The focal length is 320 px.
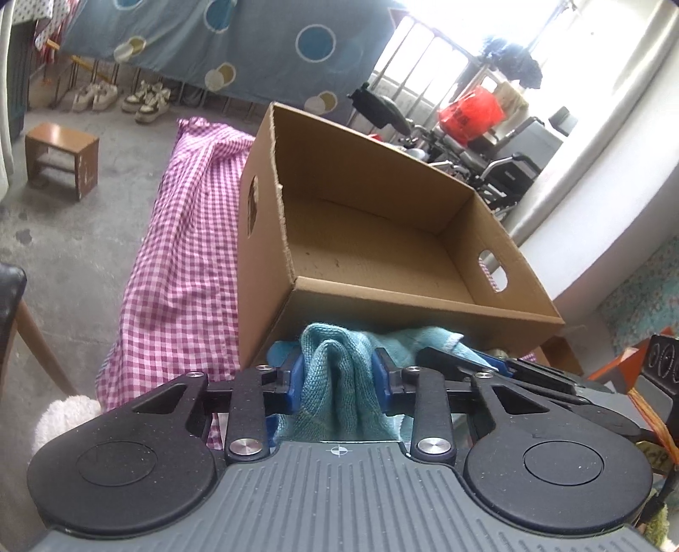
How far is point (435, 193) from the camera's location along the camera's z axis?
18.93 inches

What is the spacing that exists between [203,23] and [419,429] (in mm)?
1732

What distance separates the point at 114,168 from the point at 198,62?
0.76 metres

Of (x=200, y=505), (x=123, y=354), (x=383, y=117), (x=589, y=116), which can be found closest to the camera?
(x=200, y=505)

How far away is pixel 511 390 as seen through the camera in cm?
8.1

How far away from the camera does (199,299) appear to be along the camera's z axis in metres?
0.25

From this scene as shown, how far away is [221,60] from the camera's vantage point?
123.0cm

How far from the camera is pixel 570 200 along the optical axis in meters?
0.90

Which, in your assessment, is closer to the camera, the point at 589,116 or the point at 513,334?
the point at 513,334

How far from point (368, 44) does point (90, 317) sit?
1.66m

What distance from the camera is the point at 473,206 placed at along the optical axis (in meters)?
0.49

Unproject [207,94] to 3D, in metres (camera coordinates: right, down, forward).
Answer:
(-0.715, -1.001, 1.389)

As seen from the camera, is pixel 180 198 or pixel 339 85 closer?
pixel 180 198

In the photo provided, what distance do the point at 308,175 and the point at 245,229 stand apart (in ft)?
0.56

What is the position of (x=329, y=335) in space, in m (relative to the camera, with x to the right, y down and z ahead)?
(-0.005, 0.024, 0.141)

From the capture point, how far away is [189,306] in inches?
9.53

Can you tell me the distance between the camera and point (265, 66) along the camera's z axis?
1318 mm

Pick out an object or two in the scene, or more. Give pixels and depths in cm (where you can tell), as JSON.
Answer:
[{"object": "teal knitted cloth", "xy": [339, 374], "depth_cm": 13.3}, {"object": "pink checked cloth", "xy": [183, 271], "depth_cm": 25.7}, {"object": "wheelchair", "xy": [504, 169], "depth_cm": 116.7}, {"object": "small wooden stool", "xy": [59, 159]}, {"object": "open cardboard box", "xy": [424, 304], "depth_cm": 20.3}]
